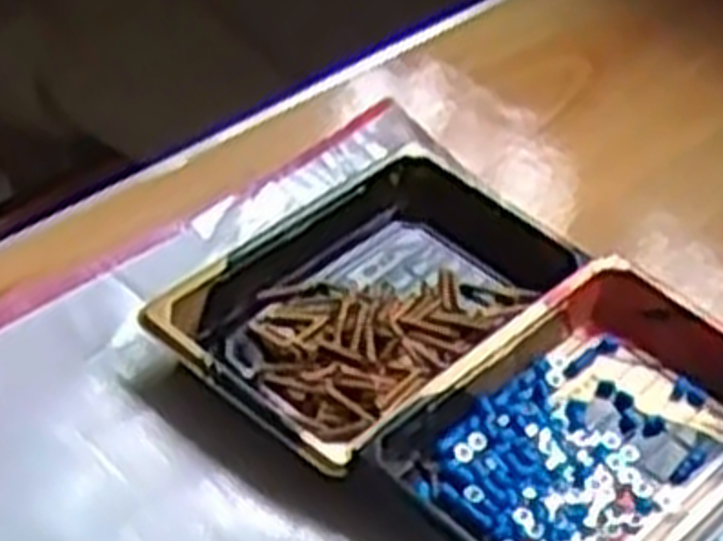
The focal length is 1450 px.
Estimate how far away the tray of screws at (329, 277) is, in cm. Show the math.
Edge pixels: (232, 401), (478, 186)
Physical span ≈ 13.3 cm
Apparent span = √((478 - 232)² + (401 - 186)²) = 327 px
Depth = focal length · physical span / apparent span = 1450 · 13.3 / 327 = 59.0 cm
